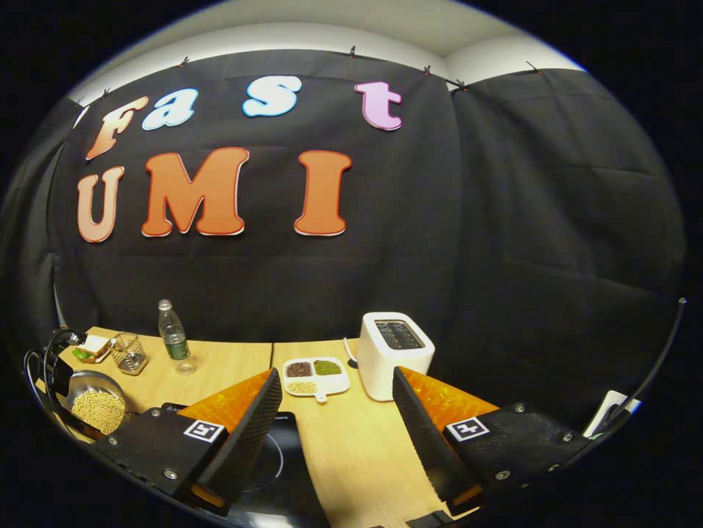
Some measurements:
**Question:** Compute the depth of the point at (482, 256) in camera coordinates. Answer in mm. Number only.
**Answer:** 695

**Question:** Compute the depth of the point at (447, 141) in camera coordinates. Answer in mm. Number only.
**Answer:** 691

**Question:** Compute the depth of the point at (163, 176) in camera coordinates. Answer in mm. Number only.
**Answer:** 454

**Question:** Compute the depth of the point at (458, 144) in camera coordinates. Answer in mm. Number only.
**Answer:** 709

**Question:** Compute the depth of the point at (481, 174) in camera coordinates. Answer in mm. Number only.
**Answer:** 679

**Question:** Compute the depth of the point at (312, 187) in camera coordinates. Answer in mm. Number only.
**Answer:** 593

